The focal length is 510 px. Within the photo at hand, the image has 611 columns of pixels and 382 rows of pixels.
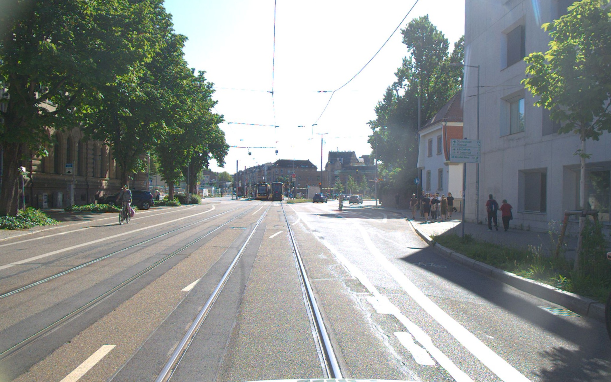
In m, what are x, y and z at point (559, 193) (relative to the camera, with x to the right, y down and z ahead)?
(10.13, 0.21, 20.90)

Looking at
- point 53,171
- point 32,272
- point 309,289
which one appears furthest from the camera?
point 53,171

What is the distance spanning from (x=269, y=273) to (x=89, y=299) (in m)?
3.39

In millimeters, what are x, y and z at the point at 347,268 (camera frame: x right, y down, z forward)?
(745, 1547, 10320)

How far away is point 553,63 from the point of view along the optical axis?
916cm

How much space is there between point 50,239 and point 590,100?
52.3 feet

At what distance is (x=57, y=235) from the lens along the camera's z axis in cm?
1830

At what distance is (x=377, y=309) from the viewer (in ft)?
22.2

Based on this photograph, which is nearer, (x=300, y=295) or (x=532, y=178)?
(x=300, y=295)

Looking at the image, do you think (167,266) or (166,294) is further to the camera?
(167,266)

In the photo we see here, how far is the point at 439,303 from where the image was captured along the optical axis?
720cm

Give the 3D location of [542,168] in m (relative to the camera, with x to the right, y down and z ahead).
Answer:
(10.15, -0.79, 22.52)

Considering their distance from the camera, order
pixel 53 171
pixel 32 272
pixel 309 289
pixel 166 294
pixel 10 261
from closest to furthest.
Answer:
pixel 166 294
pixel 309 289
pixel 32 272
pixel 10 261
pixel 53 171

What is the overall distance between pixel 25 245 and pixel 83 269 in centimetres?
612

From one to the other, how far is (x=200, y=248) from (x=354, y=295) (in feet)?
23.2

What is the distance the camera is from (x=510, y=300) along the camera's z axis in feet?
25.9

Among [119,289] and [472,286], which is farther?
[472,286]

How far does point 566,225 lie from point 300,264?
5430 mm

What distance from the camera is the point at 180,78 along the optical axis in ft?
118

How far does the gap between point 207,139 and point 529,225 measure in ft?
119

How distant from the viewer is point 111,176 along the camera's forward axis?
51.6 metres

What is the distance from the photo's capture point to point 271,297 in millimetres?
7573

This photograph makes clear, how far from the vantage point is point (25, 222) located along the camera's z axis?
20559mm
